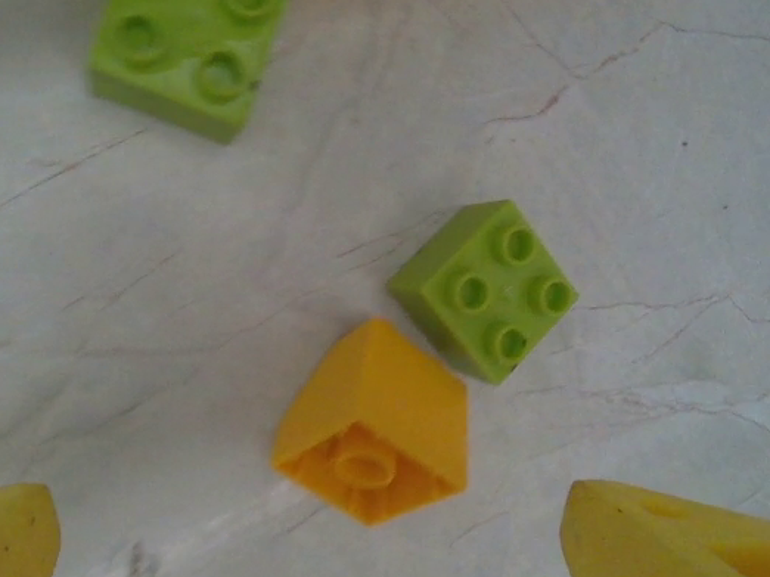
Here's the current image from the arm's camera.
The orange lego at 373,433 — how wide is it in reality?
Options: 21 mm | 41 mm
Answer:
41 mm
what depth is the orange lego at 373,433 at
Options: 242 mm | 125 mm
Answer:
125 mm
